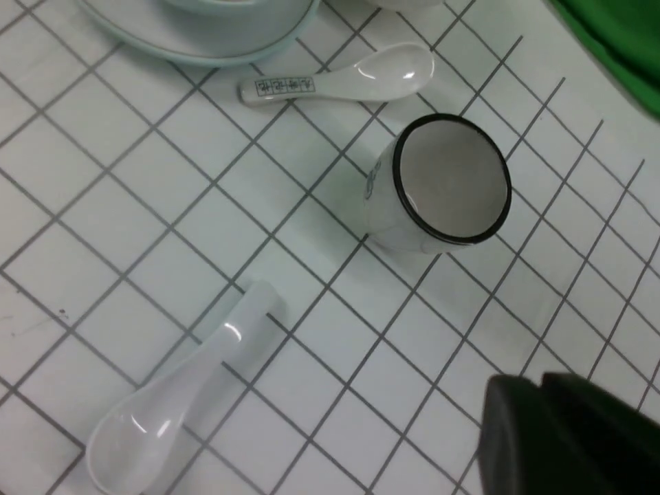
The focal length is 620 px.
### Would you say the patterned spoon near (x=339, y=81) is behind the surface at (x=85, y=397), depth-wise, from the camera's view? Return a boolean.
true

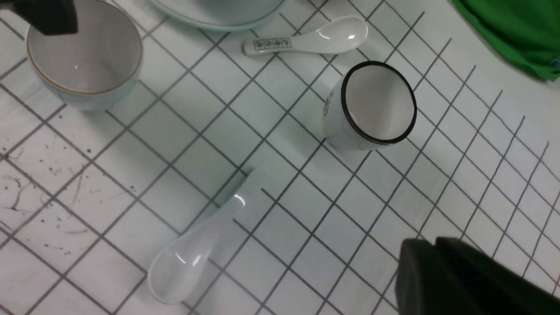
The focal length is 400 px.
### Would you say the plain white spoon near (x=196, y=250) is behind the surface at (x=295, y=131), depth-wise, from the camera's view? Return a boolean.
false

